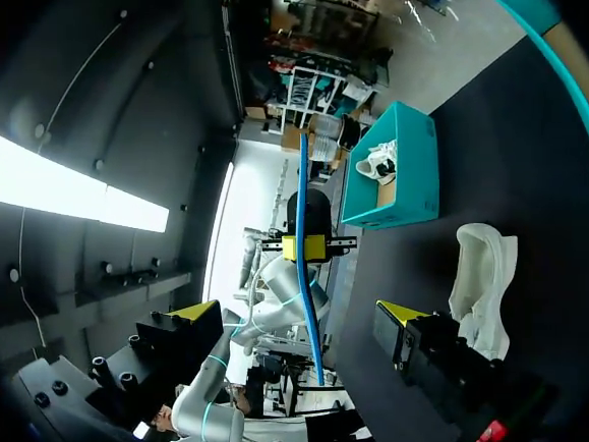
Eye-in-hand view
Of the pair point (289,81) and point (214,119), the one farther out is point (214,119).
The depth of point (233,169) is 4.88 m.
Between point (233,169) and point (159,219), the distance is 3.05 m.
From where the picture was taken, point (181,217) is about 4.43 m away.
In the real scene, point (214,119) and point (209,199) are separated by 1.92 m, point to point.
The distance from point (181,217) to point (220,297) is 2.07 m.
